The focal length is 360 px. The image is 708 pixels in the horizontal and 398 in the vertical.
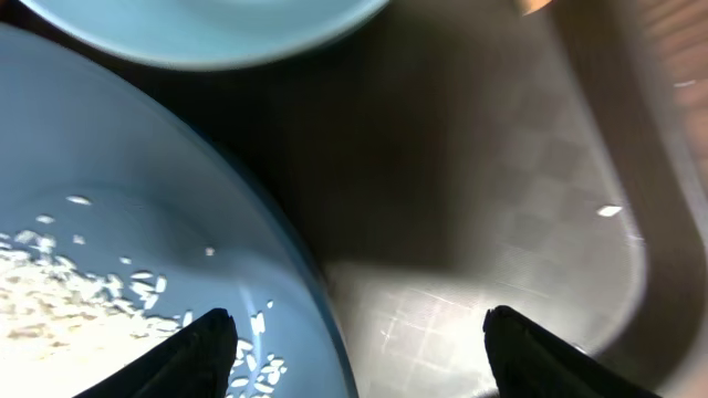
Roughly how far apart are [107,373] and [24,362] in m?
0.031

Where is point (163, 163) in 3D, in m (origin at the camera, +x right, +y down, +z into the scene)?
(-0.062, -0.012, 0.114)

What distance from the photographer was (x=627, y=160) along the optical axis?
0.110 m

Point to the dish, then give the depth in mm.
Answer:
[111, 189], 120 mm

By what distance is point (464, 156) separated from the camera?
11.6 centimetres

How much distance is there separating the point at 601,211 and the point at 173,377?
0.414 feet

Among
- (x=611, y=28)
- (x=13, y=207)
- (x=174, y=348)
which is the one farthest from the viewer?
(x=13, y=207)

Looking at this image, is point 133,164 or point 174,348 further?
point 133,164

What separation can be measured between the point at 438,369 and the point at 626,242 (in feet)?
0.250

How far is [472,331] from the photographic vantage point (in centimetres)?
12.6

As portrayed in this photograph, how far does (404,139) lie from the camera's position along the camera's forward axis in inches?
4.59

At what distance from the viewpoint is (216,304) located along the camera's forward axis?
0.415ft

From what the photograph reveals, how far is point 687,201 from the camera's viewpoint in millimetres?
110

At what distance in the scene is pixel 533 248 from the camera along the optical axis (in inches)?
4.67

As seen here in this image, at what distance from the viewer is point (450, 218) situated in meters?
0.120

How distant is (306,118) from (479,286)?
0.267 ft

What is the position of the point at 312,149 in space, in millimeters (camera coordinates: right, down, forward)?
(-15, -17, 120)

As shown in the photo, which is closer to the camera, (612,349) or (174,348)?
(174,348)
